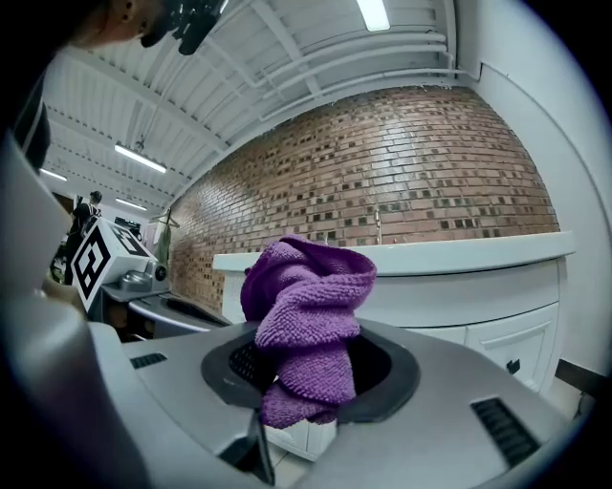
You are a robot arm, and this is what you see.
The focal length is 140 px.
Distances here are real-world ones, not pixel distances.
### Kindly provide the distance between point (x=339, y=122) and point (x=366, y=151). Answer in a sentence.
I'd say 46.5cm.

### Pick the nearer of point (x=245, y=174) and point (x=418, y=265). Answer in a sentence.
It's point (x=418, y=265).

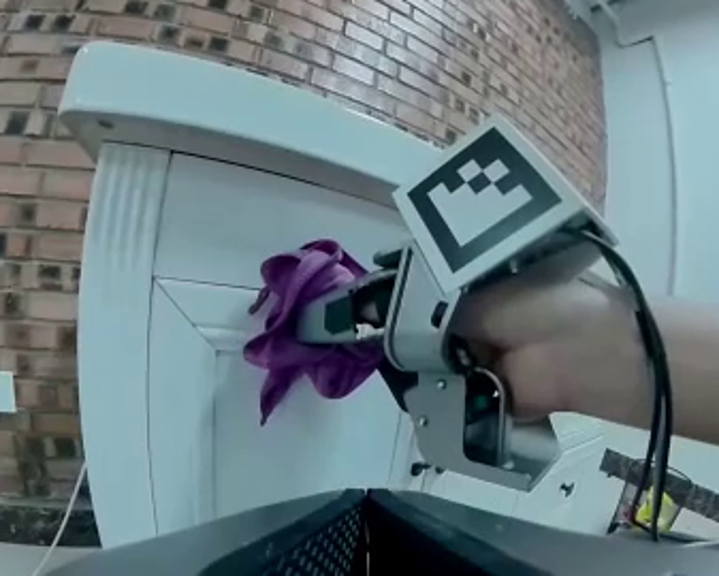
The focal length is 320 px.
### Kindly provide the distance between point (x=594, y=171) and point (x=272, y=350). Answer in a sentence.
I'd say 182.7cm.

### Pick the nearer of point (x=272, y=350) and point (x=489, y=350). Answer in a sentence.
It's point (x=489, y=350).

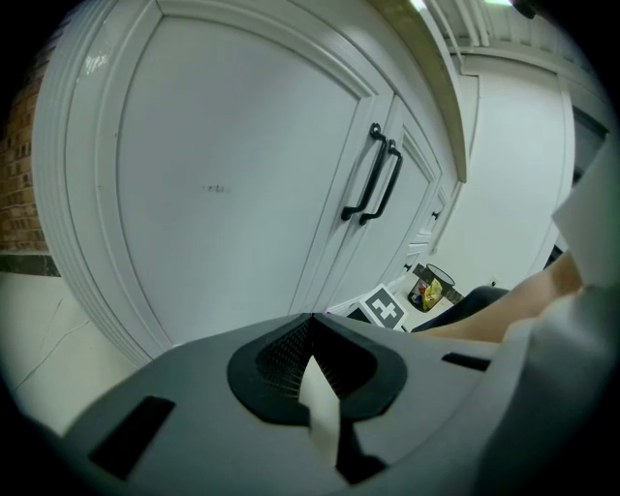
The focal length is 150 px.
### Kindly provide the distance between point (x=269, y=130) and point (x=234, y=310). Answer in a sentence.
I'd say 20.0cm.

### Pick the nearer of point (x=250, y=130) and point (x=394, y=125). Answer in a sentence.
It's point (x=250, y=130).

